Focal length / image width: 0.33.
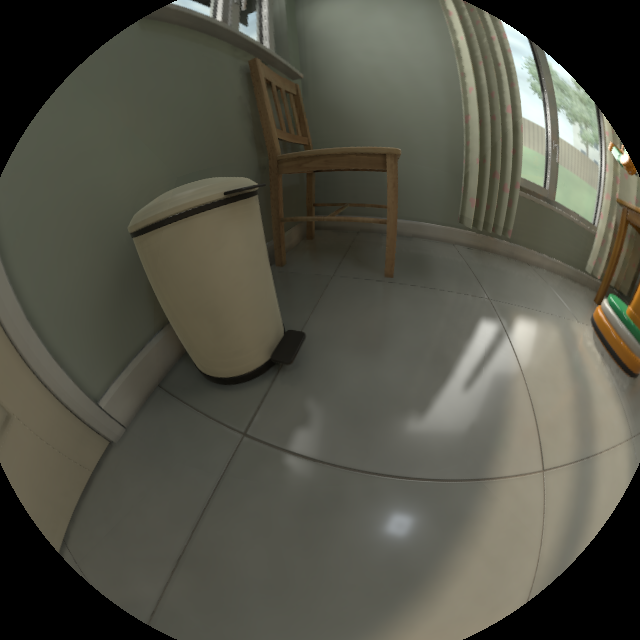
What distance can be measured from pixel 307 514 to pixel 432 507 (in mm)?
191

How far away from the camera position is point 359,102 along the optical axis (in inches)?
27.81

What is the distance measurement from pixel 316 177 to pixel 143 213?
117.2 cm

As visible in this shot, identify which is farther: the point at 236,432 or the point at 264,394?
the point at 264,394

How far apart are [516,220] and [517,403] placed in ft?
3.975

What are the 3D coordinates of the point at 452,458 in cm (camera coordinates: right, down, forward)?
(22.5, 23.5, 25.4)

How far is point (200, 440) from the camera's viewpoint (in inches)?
12.22

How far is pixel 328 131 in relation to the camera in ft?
2.871

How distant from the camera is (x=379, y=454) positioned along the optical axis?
28.7 centimetres

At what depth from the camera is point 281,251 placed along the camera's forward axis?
81.7cm

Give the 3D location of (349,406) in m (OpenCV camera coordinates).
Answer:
(0.055, 0.160, 0.366)

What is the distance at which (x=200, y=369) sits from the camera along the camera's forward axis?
409 mm

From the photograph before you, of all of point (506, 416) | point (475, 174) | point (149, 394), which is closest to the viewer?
point (506, 416)

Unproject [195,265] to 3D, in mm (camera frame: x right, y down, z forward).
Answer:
(-174, -76, 254)

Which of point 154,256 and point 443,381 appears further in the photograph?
point 443,381

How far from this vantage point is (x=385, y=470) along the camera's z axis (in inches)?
10.39

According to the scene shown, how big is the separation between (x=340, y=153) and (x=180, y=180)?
47.4cm

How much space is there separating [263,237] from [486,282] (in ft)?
2.877

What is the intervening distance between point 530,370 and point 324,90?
62.19 inches

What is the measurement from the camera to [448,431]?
0.295 m

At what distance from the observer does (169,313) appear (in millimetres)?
303

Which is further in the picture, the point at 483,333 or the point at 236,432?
the point at 483,333

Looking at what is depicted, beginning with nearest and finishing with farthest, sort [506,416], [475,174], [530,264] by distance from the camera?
1. [506,416]
2. [475,174]
3. [530,264]
